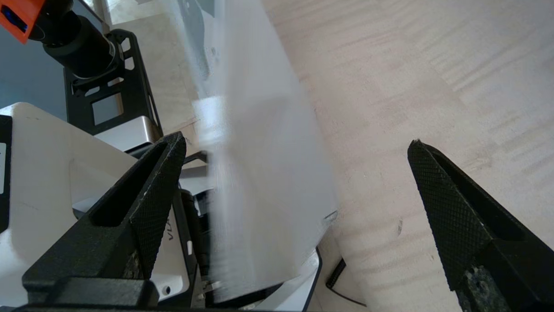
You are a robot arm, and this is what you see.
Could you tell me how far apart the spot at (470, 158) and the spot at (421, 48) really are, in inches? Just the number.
4.0
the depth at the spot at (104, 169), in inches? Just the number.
12.4
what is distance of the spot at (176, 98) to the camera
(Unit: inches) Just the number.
51.1
